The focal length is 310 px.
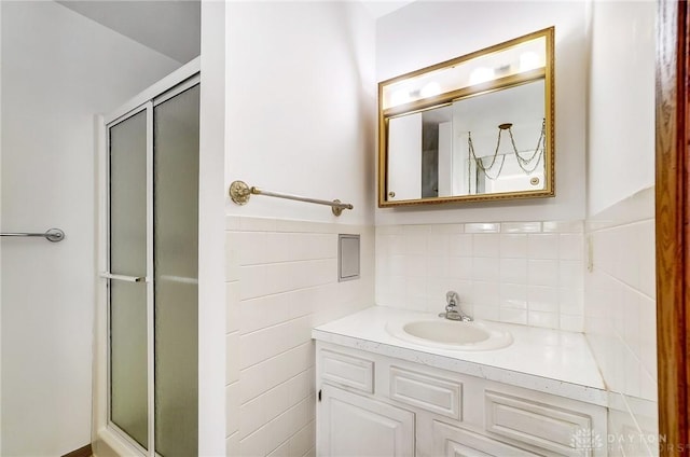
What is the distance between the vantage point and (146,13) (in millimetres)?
1704

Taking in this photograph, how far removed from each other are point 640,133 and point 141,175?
179 centimetres

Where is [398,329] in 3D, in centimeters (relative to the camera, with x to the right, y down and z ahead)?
(23, 43, 131)

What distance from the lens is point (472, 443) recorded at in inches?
38.9

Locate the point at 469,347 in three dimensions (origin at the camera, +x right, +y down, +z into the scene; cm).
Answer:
(44, 42, 108)

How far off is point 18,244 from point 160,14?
1390 millimetres

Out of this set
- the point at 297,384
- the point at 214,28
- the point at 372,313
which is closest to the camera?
the point at 214,28

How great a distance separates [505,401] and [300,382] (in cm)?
77

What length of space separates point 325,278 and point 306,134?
65 cm

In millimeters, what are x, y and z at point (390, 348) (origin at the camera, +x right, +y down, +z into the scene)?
(169, 443, 1133)

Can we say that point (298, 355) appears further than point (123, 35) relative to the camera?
No

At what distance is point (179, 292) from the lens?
4.26ft

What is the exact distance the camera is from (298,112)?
1.30m

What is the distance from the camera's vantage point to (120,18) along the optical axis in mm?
1737

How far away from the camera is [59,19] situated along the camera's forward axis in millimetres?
1631

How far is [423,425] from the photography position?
1085 mm

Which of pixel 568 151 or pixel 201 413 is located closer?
pixel 201 413

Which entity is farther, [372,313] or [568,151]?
[372,313]

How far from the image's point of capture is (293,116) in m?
1.28

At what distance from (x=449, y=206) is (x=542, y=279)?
53 centimetres

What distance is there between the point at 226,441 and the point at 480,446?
808 mm

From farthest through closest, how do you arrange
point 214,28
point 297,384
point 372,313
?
1. point 372,313
2. point 297,384
3. point 214,28

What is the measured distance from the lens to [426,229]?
5.39 ft
